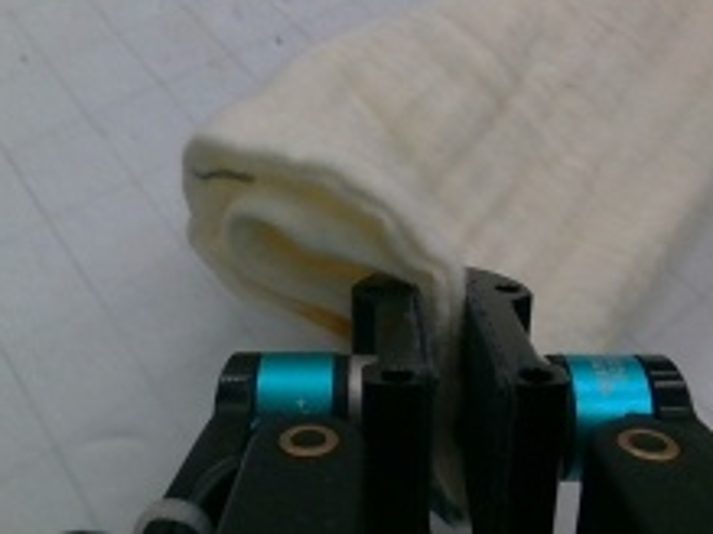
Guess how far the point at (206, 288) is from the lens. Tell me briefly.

The scene depth at the point at (206, 288) is 5.5 inches.

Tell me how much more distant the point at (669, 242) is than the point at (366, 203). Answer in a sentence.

From the camera, the point at (669, 242) is more distant than the point at (366, 203) by 1.7 inches.

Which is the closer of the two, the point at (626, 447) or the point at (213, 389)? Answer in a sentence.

Between the point at (626, 447) and the point at (213, 389), the one that comes first in depth is the point at (626, 447).

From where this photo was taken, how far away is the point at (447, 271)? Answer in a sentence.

In this image, the depth of the point at (447, 271) is roughly 3.9 inches.

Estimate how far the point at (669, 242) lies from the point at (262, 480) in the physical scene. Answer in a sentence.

Measured in 3D, the distance from the point at (262, 480) to the point at (669, 242) is 4.3 inches.

